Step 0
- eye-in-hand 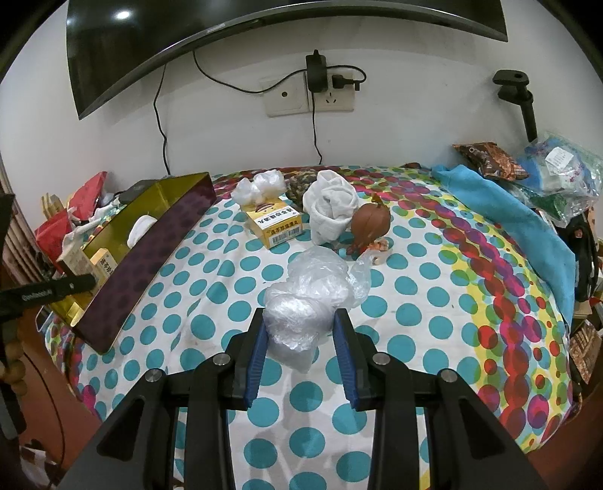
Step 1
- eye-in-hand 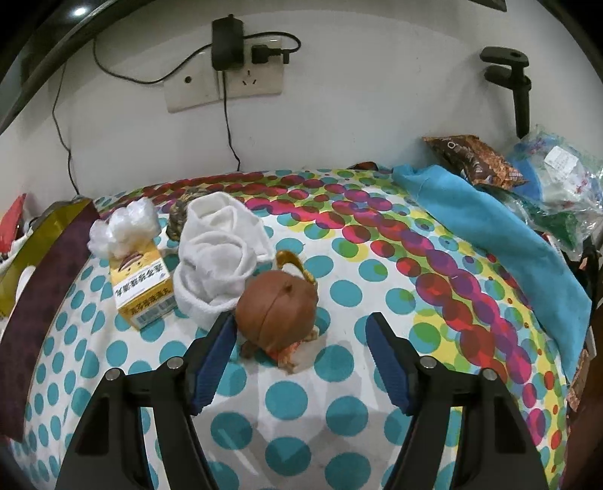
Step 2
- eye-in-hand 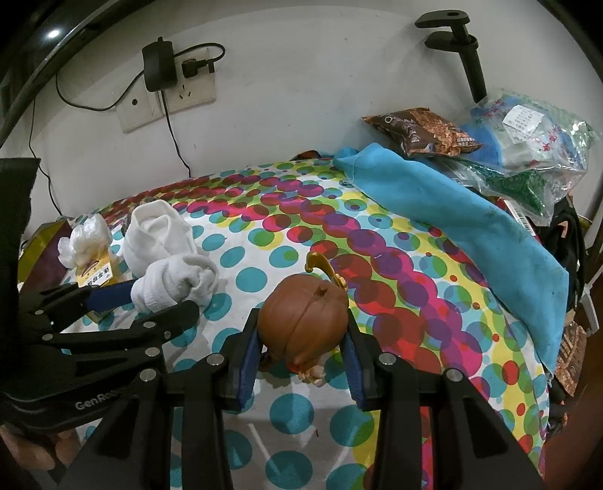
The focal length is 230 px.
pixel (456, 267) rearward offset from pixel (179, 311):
38 millimetres
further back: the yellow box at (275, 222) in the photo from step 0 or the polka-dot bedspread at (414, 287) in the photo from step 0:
the yellow box
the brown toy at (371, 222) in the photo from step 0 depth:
210 millimetres
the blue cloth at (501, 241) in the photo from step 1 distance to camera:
159 millimetres
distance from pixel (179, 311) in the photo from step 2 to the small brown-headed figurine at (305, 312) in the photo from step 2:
79 millimetres
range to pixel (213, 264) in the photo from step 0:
266 millimetres
